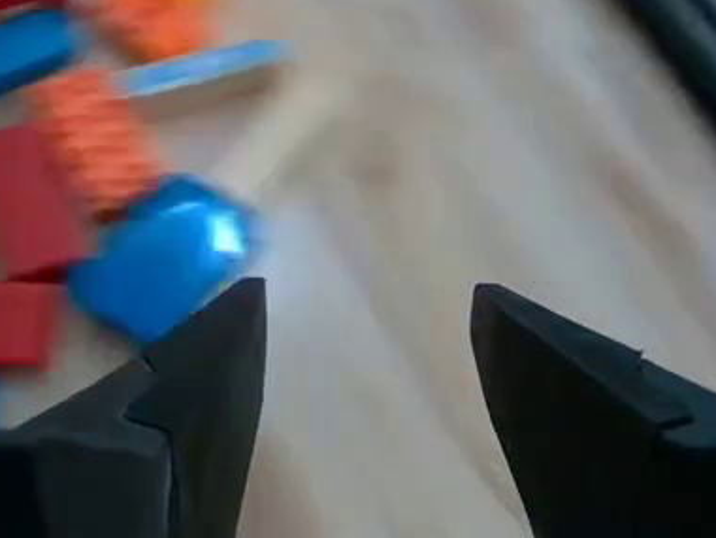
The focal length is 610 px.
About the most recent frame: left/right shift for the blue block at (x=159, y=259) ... left 2.8 inches
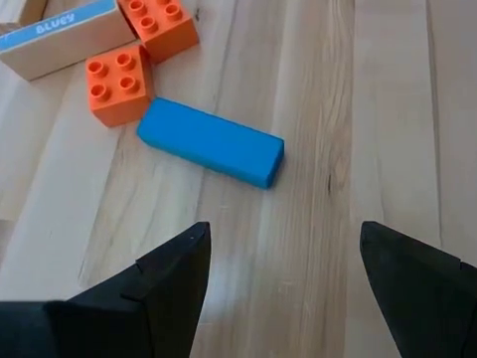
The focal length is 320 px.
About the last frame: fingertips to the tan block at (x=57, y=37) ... 7.1 inches
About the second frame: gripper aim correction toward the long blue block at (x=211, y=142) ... left 1.3 inches; up 0.7 inches
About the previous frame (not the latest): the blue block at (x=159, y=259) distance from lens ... 9.3 inches
